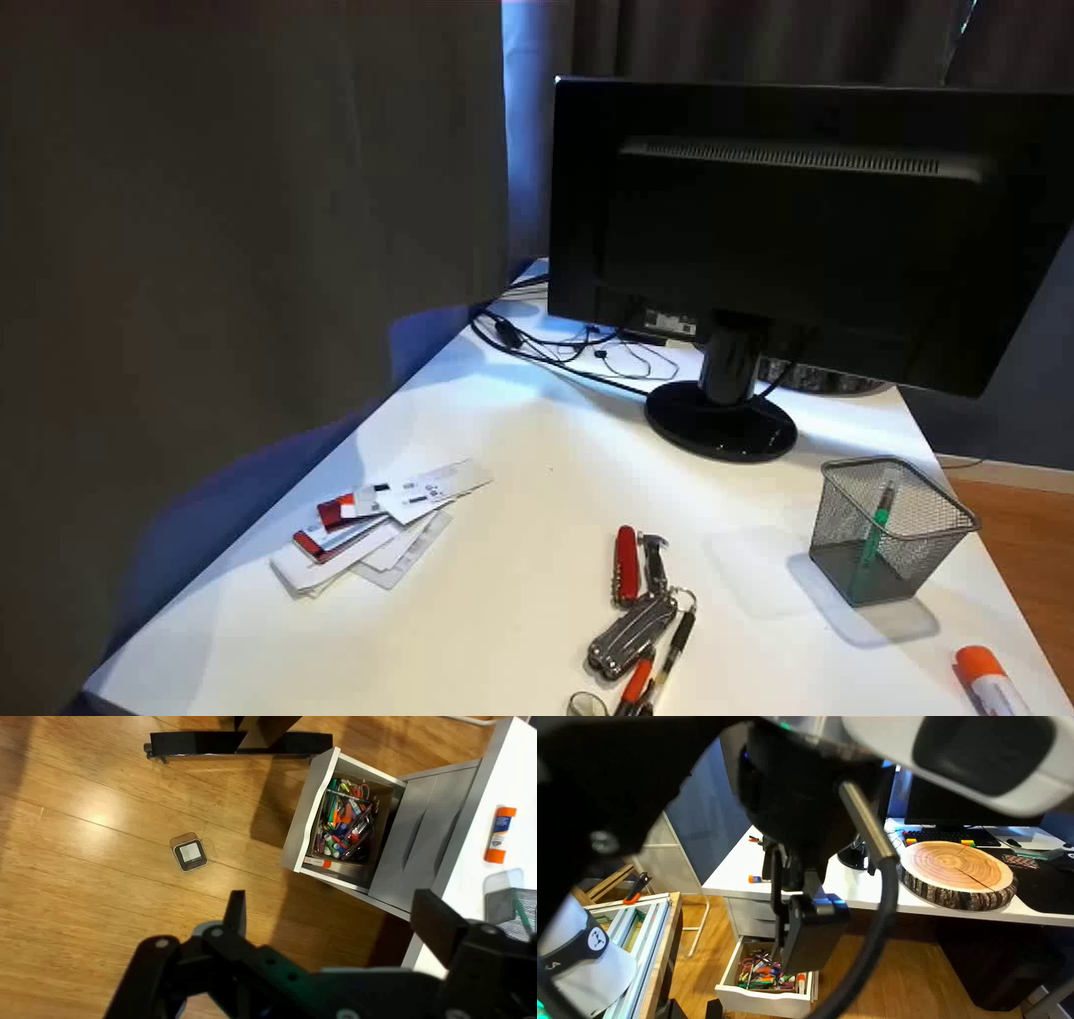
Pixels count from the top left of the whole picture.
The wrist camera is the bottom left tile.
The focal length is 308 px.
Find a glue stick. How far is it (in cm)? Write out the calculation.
Location: (500, 835)
Edges: (492, 863), (507, 806)
Size in the image = √((507 − 492)² + (863 − 806)²) = 59 px
Real size ≈ 11.0 cm
Depth = focal length × real size ÷ size in the image = 308 × 11.0 ÷ 59 = 57.4 cm
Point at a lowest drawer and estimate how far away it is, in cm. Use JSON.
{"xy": [304, 817], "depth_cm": 84.9}
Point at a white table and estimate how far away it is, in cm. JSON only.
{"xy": [520, 770], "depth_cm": 59.5}
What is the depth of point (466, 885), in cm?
60.3
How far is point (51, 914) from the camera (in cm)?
111.7
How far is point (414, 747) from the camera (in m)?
1.36
